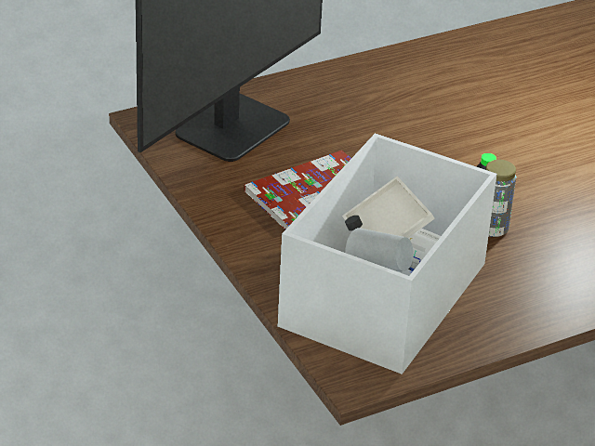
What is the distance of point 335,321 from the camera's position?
324.5 cm

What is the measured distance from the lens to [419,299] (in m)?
3.181

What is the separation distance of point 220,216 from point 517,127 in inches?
29.01

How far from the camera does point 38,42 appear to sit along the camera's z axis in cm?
556.3

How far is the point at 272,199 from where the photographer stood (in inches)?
142.43

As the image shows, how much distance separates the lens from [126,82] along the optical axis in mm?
5399

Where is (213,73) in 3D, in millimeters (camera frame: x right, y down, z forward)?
(-176, -312, 3690)

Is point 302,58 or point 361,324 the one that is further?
point 302,58

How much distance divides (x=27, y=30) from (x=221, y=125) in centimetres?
196.3

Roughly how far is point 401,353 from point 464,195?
1.274 ft

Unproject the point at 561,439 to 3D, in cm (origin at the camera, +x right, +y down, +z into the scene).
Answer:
(63.0, 51.9, 422.3)

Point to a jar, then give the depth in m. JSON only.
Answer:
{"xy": [502, 196], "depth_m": 3.509}

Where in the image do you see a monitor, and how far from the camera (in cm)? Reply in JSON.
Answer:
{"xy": [212, 68], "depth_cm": 367.8}

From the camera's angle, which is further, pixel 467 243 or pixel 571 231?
pixel 571 231

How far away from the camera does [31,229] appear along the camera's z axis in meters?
4.793

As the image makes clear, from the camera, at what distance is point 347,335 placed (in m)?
3.249

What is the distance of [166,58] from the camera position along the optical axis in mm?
3526

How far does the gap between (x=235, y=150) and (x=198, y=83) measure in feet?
0.616

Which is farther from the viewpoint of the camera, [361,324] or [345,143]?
[345,143]
